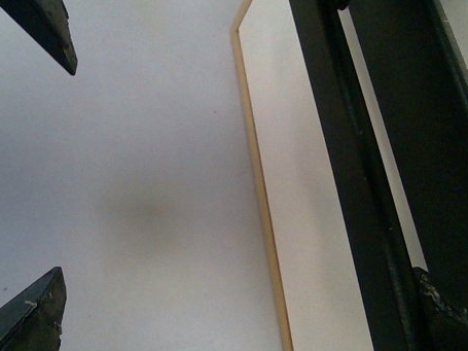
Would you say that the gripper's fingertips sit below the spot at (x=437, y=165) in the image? yes
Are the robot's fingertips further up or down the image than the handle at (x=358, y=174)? down
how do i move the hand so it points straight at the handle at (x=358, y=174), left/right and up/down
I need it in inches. right 1.3 inches / up 0.9 inches
